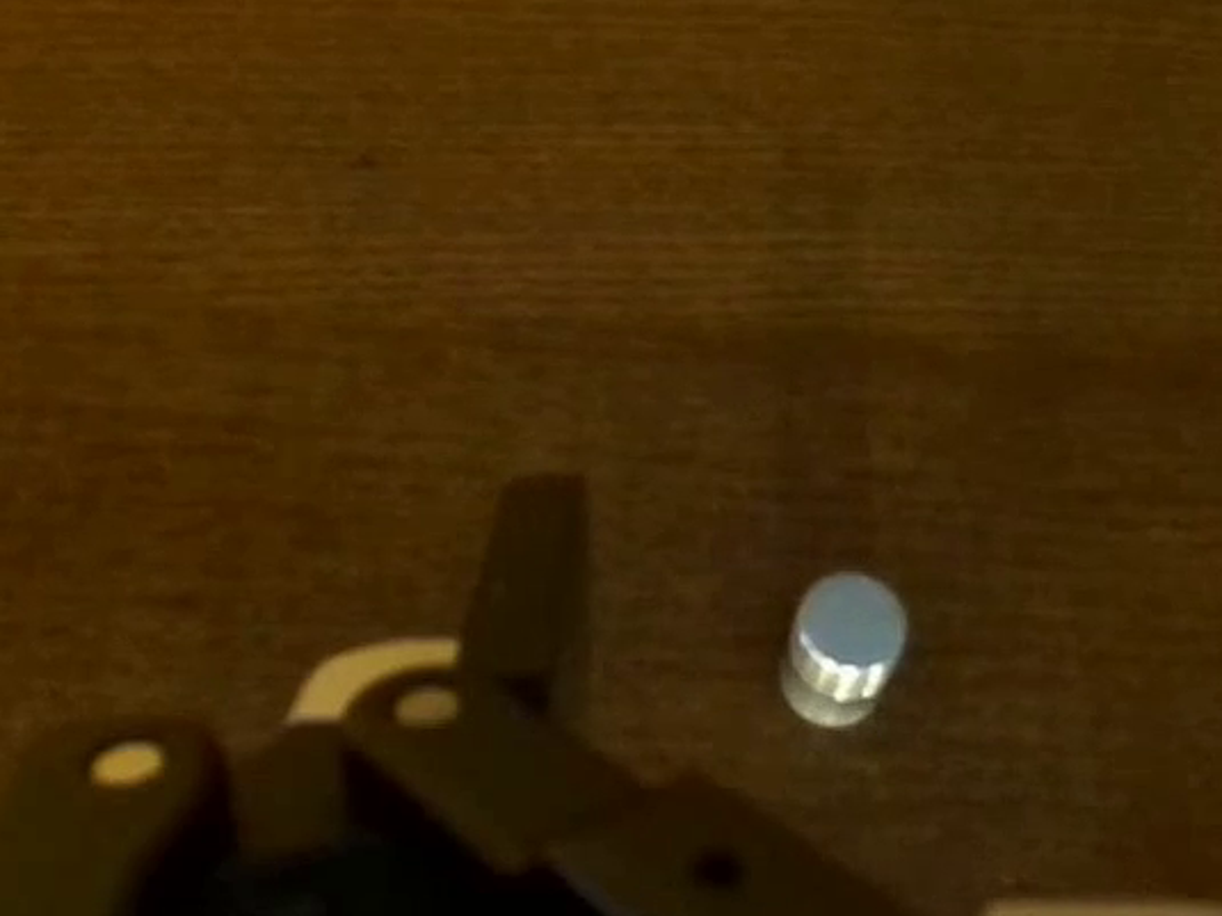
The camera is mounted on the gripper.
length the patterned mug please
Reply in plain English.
I can't answer that: there isn't a patterned mug in the photo.
Locate a knob with one point.
x=848, y=636
